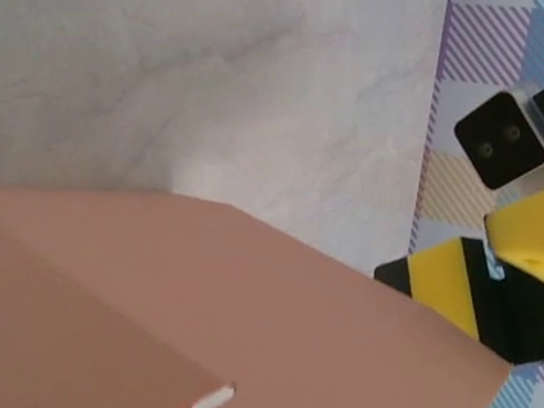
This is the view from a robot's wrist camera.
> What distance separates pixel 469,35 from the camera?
70.8 centimeters
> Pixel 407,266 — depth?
27.5 centimeters
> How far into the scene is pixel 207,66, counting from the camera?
31.7 centimeters
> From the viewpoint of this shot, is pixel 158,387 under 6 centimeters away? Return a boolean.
false
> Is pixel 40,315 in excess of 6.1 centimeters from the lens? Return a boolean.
true
